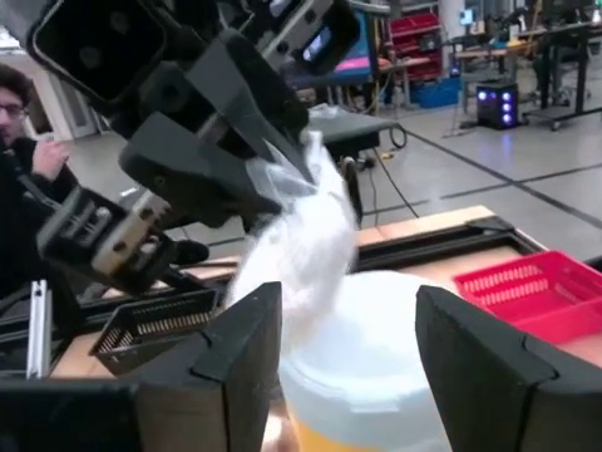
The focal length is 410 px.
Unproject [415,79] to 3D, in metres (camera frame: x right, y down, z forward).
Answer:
(1.618, -2.061, 5.685)

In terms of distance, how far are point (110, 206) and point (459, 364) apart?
0.555 feet

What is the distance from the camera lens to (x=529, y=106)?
183.46 inches

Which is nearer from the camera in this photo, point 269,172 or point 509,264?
point 269,172

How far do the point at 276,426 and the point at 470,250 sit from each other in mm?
425

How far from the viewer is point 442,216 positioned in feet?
2.69

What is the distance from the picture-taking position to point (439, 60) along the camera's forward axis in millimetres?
5460

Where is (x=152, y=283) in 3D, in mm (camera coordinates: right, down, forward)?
(-77, 30, 213)

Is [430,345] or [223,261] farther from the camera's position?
[223,261]

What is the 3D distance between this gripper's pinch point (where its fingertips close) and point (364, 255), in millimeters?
596

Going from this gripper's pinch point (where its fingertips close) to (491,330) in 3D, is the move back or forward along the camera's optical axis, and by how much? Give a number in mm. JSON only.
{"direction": "back", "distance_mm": 34}

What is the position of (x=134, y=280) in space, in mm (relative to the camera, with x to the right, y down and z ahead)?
(-83, 27, 204)

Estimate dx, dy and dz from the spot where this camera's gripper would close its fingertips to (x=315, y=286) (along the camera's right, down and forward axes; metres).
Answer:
(-0.008, 0.002, 0.033)

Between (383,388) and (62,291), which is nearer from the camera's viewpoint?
(383,388)

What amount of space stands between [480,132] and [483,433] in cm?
506.7

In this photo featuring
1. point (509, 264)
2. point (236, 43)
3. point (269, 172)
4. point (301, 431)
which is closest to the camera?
point (269, 172)

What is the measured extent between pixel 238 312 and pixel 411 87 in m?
6.24

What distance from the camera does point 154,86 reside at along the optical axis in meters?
0.18

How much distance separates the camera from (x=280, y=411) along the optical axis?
1.446 ft

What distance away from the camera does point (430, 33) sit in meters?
5.42

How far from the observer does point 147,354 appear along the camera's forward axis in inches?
20.44

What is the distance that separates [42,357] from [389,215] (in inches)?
105.61

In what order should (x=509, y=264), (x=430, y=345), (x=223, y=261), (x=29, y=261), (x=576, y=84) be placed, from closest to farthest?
(x=430, y=345), (x=509, y=264), (x=29, y=261), (x=223, y=261), (x=576, y=84)

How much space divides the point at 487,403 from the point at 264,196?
9.9 centimetres

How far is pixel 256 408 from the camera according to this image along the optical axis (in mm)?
78

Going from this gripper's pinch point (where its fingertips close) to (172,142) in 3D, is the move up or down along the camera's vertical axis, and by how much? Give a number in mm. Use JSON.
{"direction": "up", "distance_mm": 52}

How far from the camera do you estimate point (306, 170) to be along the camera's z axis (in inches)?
6.02
